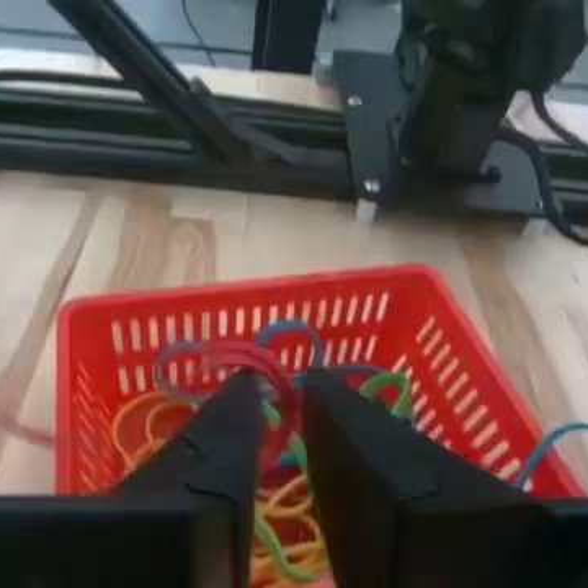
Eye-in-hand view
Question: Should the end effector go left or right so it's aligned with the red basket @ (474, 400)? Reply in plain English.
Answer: The red basket @ (474, 400)? right.

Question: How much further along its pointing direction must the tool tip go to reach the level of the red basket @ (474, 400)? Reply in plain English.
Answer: I'd say 7.3 centimetres.

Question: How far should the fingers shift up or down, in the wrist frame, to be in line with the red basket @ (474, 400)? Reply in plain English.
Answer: The red basket @ (474, 400) is 4.8 centimetres down.

